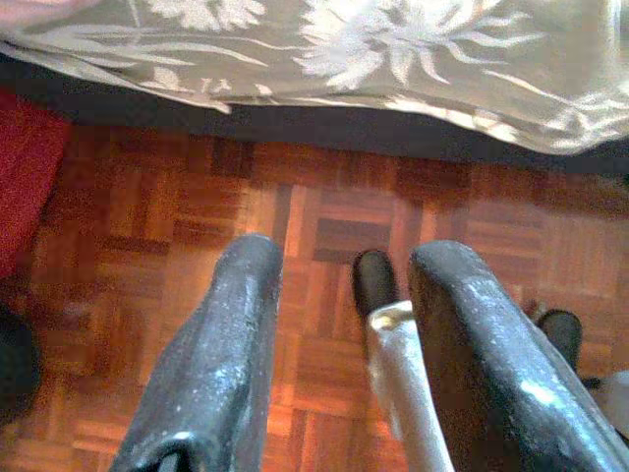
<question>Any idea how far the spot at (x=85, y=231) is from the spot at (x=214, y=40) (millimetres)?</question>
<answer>492 millimetres.</answer>
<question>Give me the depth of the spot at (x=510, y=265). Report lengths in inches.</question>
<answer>26.2 inches.</answer>
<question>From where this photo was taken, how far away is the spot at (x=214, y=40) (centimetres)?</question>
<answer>34.7 centimetres.</answer>
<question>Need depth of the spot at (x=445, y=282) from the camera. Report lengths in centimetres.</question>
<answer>7.8 centimetres.</answer>
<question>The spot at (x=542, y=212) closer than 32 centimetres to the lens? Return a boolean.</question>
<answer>False</answer>
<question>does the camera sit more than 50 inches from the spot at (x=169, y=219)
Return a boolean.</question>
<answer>False</answer>
